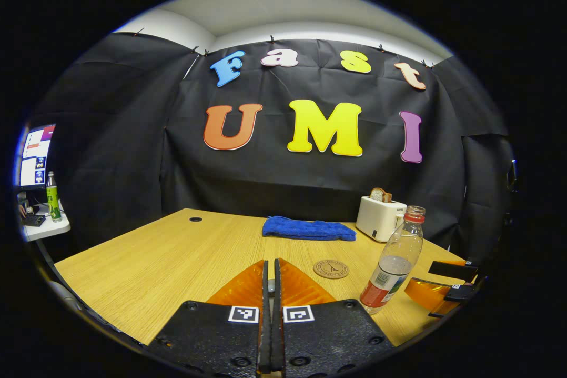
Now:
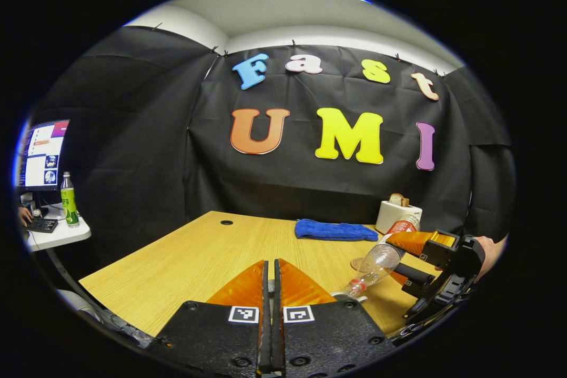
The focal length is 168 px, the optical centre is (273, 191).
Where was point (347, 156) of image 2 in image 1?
[322, 149]
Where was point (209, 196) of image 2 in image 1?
[185, 194]
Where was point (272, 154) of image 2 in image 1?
[244, 149]
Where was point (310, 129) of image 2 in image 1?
[283, 123]
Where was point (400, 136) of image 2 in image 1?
[381, 126]
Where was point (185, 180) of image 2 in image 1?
[163, 178]
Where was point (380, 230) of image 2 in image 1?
[360, 229]
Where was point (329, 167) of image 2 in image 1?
[303, 161]
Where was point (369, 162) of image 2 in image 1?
[346, 154]
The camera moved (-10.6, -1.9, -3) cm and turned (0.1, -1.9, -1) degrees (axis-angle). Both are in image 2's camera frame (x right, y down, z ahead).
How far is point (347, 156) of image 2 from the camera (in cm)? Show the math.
Same point in image 1: (322, 149)
Lens distortion: too large to triangulate
Depth by eye ≈ 71.5 cm
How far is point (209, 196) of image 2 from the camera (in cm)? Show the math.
Same point in image 1: (185, 194)
Lens distortion: too large to triangulate
Depth by eye ≈ 89.2 cm
